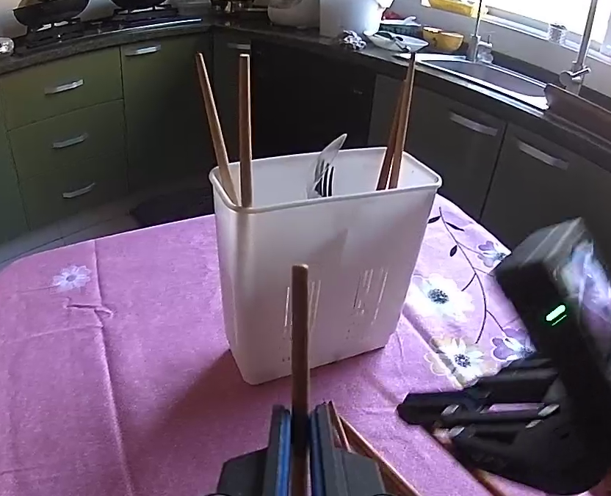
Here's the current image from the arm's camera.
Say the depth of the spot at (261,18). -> 172.0 cm
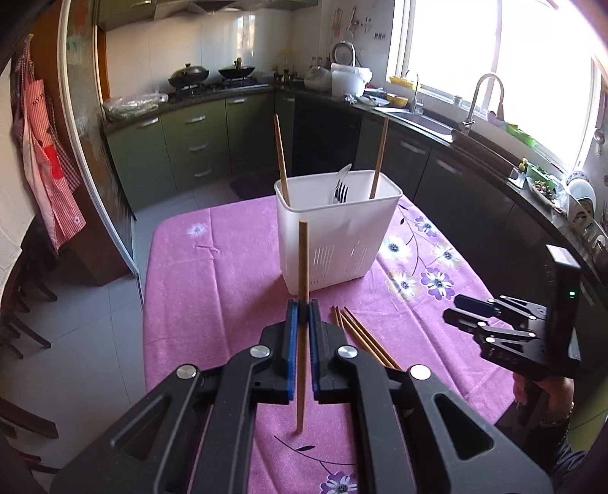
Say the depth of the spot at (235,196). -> 173.9 cm
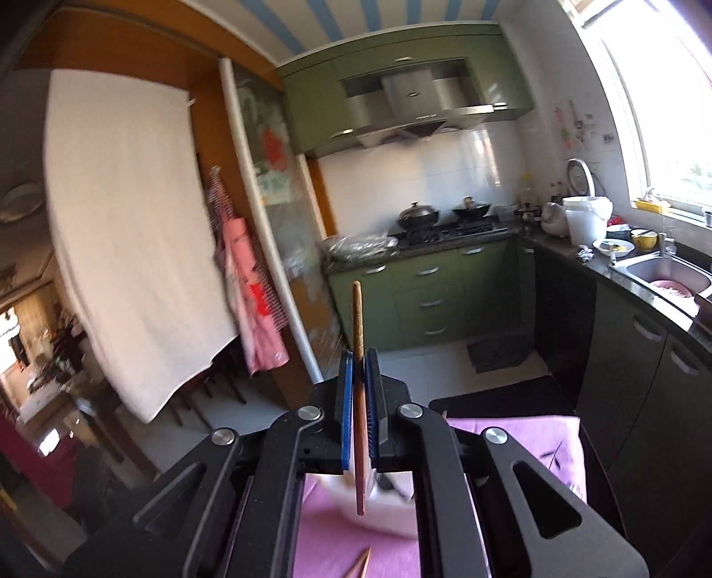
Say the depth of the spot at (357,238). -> 185.4 cm
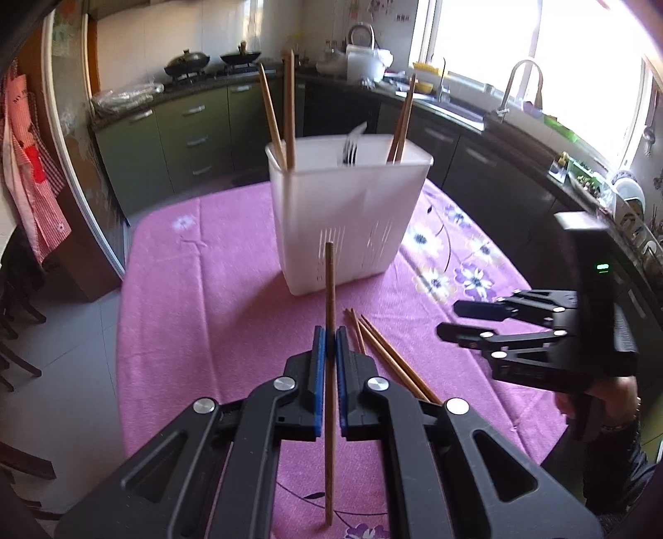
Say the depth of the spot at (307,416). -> 6.8 cm
